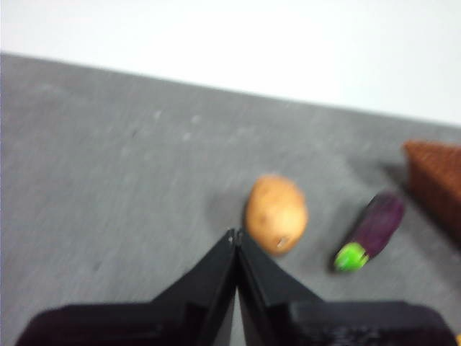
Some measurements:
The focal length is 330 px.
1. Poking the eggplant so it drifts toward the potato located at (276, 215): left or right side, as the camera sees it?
right
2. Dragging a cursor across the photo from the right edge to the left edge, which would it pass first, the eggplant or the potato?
the eggplant
